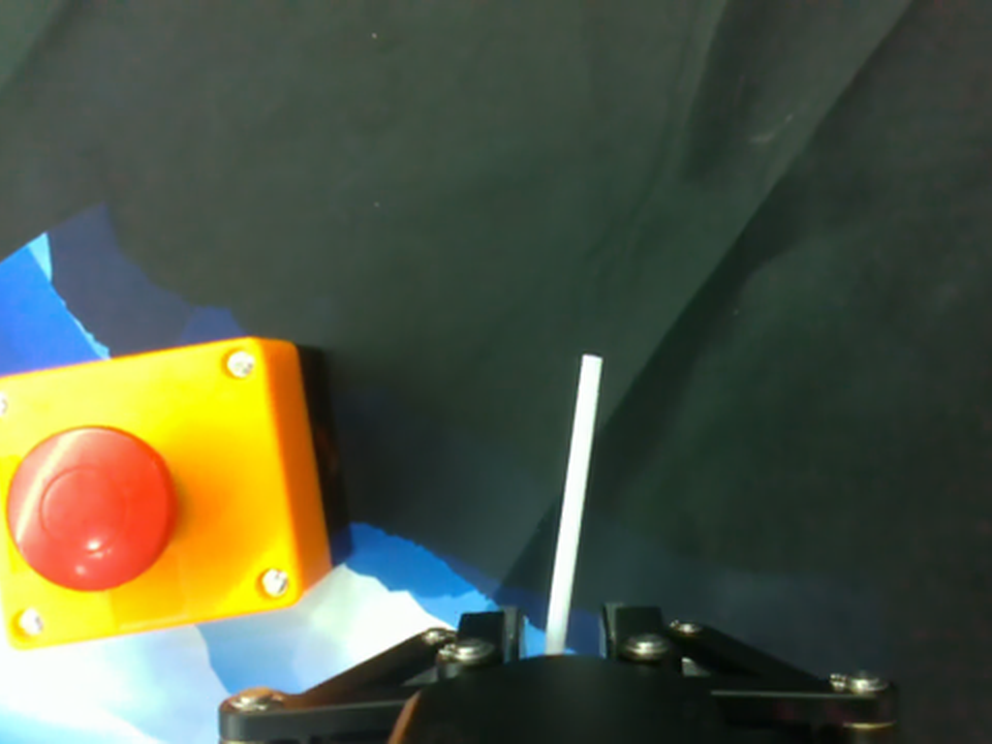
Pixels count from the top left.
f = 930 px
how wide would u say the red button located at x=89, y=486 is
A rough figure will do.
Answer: 4 centimetres
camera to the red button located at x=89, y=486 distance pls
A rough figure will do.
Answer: 22 centimetres
